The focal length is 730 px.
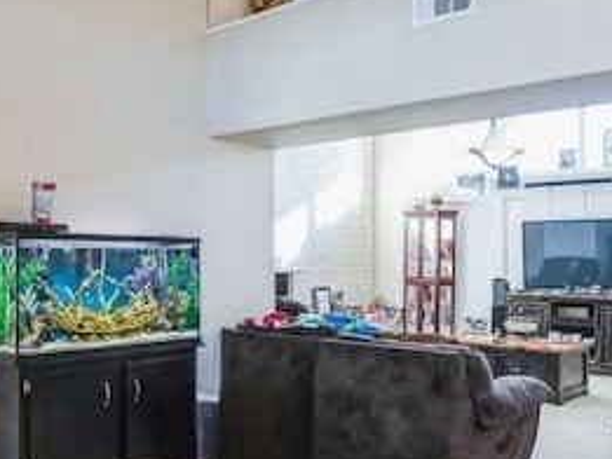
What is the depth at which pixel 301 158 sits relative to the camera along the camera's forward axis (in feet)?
29.1

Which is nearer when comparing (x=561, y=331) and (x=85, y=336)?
(x=85, y=336)

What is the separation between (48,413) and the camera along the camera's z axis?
11.2 ft

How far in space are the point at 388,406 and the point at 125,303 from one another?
1.49m

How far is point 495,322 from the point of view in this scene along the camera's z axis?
7904 mm

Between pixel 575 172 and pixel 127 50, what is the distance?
604 cm

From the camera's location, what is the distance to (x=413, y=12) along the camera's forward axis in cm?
379

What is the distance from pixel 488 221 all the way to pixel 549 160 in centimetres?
100

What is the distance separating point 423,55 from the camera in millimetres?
3756

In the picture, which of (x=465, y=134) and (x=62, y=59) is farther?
(x=465, y=134)

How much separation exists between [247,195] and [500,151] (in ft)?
10.3

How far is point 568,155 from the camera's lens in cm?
888

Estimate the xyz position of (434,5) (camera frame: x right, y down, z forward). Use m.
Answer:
(0.60, -1.09, 3.73)

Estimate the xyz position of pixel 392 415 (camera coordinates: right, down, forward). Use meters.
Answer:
(0.41, 0.92, 3.64)

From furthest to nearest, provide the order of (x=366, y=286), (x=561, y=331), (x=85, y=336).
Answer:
(x=366, y=286)
(x=561, y=331)
(x=85, y=336)

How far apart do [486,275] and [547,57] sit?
6302 mm

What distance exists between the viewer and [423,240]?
938cm

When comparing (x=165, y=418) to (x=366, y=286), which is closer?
(x=165, y=418)

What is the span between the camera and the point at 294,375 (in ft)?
12.7

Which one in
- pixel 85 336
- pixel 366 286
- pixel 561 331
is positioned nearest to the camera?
pixel 85 336

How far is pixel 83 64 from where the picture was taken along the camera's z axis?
4.05m

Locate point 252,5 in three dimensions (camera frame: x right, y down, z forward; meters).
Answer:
(-0.40, -1.54, 5.10)

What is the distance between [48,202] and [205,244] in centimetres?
126
